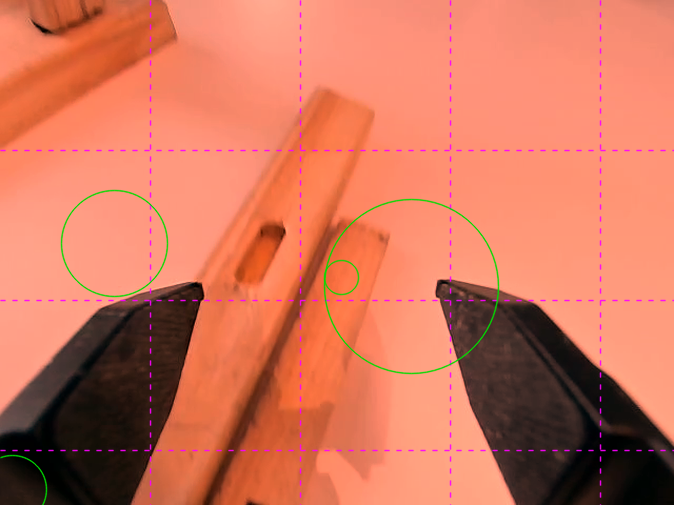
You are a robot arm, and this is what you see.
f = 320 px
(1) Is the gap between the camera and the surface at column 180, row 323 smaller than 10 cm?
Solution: Yep
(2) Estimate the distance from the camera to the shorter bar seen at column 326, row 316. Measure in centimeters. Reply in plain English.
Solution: Looks like 10.7 cm.
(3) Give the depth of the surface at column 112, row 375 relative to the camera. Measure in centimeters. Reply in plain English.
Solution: About 6.0 cm.
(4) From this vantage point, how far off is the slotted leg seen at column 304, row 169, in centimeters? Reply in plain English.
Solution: Roughly 13.3 cm.
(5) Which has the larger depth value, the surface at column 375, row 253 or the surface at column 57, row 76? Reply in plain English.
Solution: I'd go with the surface at column 57, row 76.
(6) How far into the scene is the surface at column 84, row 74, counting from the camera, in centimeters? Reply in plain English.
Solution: 17.0 cm, roughly.
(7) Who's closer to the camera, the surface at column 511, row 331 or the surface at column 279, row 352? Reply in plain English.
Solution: It looks like the surface at column 511, row 331 is nearer.
